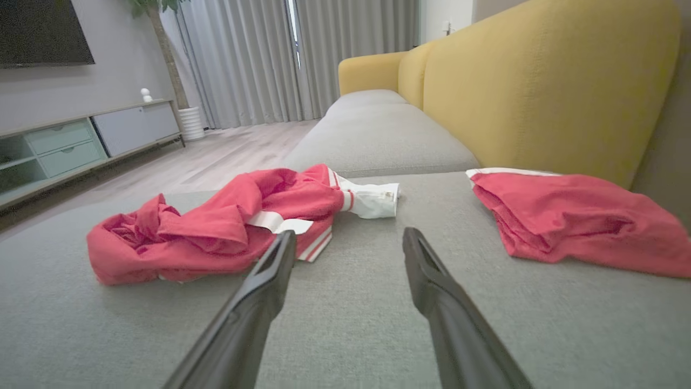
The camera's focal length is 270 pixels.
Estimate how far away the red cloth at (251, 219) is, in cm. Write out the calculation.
Real size ≈ 25.5 cm
Endpoints: (90, 260), (343, 197)
Size in the image = √((343 - 90)² + (260 - 197)²) = 261 px
Depth = focal length · real size / size in the image = 270 · 25.5 / 261 = 26.4 cm
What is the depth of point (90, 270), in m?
0.30
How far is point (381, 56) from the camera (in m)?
2.52
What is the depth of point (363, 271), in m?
0.25
